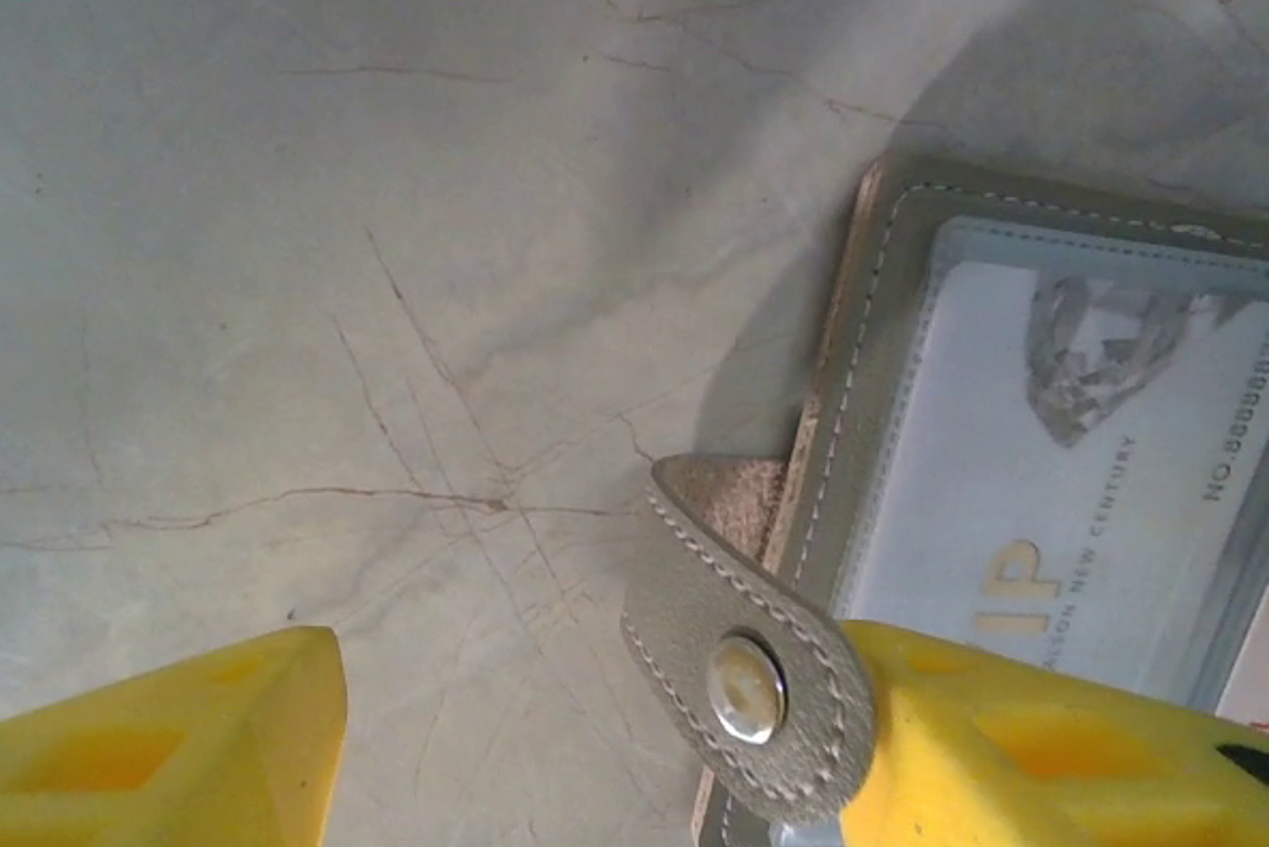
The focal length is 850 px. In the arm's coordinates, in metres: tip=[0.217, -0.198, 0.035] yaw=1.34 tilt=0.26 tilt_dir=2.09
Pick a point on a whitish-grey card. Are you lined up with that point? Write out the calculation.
Whitish-grey card: at (1055, 517)
Going straight down, the gripper lands at: (547, 574)
Offset right in the picture ≈ 0.067 m
Offset up in the picture ≈ 0.007 m
Picture right, in the arm's axes = (cos(yaw), sin(yaw)) = (cos(1.34), sin(1.34)) = (0.229, 0.973)
Picture up, in the arm's axes = (-sin(yaw), cos(yaw)) = (-0.973, 0.229)
Move = offset right × picture right + offset up × picture up = 0.067 × (0.229, 0.973) + 0.007 × (-0.973, 0.229) = (0.009, 0.067) m
New position = tip + move = (0.217, -0.198) + (0.009, 0.067) = (0.226, -0.131) m
Distance to move = √(0.009² + 0.067²) = 0.068 m
Lined up (within 0.02 m)? 0.068 ≥ 0.02, so no
